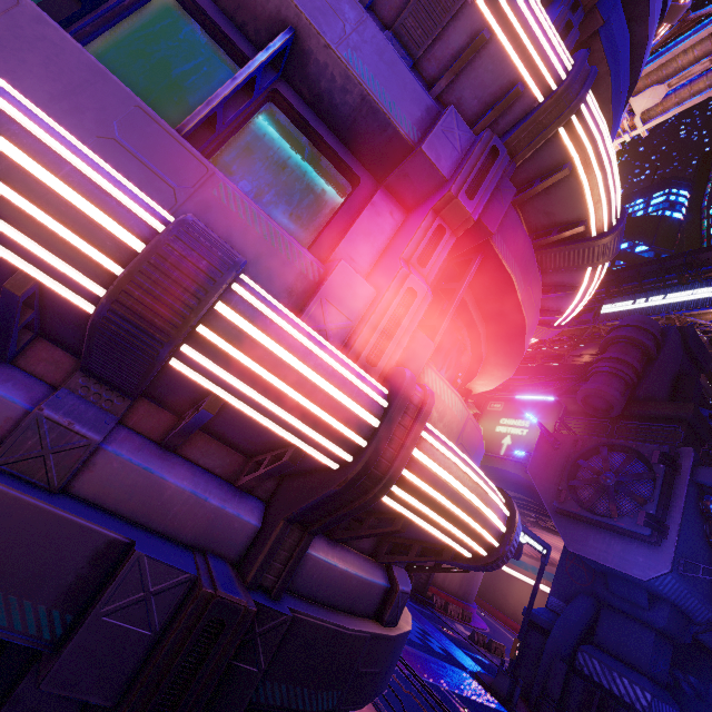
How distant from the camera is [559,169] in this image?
15.1ft

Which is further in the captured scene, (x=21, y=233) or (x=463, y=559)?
(x=463, y=559)

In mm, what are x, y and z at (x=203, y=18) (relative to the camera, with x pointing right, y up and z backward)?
(-1402, 3094, -3262)

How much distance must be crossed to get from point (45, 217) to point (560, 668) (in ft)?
77.9

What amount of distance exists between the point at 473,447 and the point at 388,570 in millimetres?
1666

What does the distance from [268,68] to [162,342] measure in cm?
304

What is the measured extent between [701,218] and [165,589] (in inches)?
4449

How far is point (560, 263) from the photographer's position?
5598 millimetres

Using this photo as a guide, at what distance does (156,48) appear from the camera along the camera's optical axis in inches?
124

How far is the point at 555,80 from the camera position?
4.05 m

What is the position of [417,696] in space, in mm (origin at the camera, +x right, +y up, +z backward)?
(2018, -11142, -11633)

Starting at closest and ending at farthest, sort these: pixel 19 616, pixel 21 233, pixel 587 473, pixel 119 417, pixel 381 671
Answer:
pixel 21 233 → pixel 19 616 → pixel 119 417 → pixel 381 671 → pixel 587 473

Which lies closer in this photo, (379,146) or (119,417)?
(119,417)

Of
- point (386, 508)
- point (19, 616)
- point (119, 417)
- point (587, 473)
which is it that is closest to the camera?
point (19, 616)

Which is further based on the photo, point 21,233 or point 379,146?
point 379,146

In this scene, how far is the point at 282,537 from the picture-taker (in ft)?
8.82

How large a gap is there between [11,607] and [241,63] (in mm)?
4526

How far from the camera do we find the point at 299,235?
369 centimetres

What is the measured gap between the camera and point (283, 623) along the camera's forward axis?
251cm

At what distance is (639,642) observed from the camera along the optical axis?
15703 millimetres

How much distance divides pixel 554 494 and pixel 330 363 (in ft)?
70.5

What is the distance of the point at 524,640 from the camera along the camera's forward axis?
66.5 feet

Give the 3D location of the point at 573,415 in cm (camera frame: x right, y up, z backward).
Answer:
(1645, -450, -2692)
